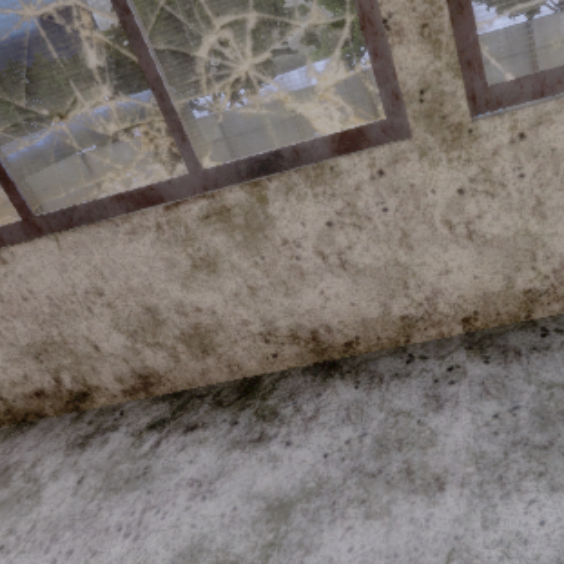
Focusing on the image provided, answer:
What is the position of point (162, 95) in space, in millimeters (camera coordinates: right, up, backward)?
(-380, 624, -2109)

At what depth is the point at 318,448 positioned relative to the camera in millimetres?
1955

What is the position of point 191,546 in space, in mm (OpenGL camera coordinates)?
(-258, -799, -1788)

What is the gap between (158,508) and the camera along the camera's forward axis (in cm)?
201

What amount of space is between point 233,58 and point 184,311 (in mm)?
23643

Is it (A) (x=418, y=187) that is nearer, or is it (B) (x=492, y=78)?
(A) (x=418, y=187)

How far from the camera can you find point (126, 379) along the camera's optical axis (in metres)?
2.72

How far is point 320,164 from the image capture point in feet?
6.75

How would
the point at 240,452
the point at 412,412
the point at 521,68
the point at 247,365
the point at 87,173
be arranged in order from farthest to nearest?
the point at 87,173
the point at 521,68
the point at 247,365
the point at 240,452
the point at 412,412

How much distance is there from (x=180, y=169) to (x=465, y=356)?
57.5 ft

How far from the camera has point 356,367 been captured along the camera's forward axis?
7.58 ft

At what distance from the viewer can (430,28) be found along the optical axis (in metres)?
1.78

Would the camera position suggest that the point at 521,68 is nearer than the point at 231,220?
No

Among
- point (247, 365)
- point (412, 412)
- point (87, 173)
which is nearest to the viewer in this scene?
point (412, 412)

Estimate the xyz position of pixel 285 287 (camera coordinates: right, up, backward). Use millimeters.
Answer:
(31, -27, -2316)

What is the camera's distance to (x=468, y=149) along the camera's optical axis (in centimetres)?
191

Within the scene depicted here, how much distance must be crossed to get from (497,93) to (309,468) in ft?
4.51

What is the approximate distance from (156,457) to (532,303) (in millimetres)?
1543

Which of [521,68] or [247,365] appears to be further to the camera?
[521,68]

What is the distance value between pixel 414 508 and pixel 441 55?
138 centimetres

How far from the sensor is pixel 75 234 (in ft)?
7.93

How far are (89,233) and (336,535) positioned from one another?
4.85ft

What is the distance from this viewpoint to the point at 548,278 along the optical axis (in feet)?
6.70
